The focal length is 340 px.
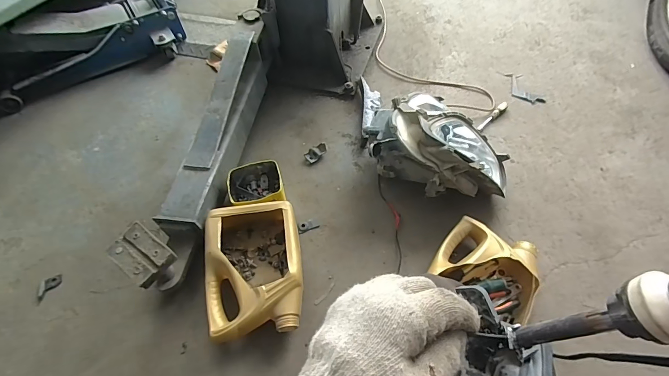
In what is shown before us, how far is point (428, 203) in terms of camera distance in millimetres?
924

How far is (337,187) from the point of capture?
965 millimetres

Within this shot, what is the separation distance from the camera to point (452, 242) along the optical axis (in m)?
0.782

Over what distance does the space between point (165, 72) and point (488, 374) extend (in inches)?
56.20

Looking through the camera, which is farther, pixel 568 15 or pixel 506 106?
pixel 568 15

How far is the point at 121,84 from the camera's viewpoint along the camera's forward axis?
4.219ft

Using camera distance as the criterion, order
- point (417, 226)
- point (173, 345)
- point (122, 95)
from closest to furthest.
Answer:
1. point (173, 345)
2. point (417, 226)
3. point (122, 95)

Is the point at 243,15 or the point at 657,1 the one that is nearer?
the point at 243,15

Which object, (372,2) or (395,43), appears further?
(372,2)

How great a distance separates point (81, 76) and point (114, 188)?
60.1 centimetres

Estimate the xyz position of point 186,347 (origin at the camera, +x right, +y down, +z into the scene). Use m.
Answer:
(-0.317, 0.342, 0.728)

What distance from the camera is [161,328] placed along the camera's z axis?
2.462 feet

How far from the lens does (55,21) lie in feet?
3.941

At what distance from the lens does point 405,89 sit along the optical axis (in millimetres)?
1193

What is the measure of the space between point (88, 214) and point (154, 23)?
76.7cm

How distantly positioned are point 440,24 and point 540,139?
2.265 ft

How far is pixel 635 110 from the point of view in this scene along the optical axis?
1.106 metres

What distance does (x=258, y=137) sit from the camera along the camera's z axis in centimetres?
108.2

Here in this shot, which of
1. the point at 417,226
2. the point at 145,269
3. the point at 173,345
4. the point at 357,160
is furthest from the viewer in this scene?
the point at 357,160

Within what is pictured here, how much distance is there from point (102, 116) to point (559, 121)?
4.988 ft

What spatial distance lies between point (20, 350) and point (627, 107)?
1.785 m

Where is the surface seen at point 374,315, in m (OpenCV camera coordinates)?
(0.024, 0.076, 0.203)

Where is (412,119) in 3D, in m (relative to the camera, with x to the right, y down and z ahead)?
(0.190, -0.167, 0.827)
